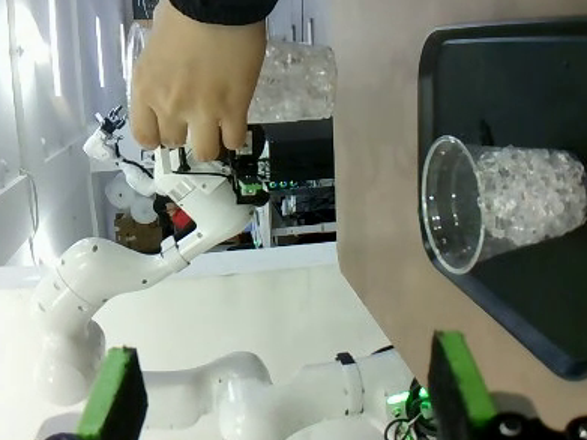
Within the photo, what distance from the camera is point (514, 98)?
44.4 cm

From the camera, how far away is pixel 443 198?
0.386 metres

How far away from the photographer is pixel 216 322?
110.4 centimetres

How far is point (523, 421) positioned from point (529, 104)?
380 mm

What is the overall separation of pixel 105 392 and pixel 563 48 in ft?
1.280

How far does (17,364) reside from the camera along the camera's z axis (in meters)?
1.049

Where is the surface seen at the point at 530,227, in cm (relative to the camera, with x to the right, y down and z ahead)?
(15.5, 0.6, 33.5)

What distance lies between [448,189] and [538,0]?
0.186 meters

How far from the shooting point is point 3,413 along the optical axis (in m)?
1.056

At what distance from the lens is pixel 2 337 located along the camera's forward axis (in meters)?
1.040

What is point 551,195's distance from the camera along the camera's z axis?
331 millimetres

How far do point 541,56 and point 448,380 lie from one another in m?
0.356

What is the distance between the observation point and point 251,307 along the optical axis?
111.2 cm

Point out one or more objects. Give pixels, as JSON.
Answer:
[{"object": "clear iced cup", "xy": [503, 201]}]

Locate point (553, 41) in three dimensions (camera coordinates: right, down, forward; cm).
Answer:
(20.5, -13.4, 37.9)
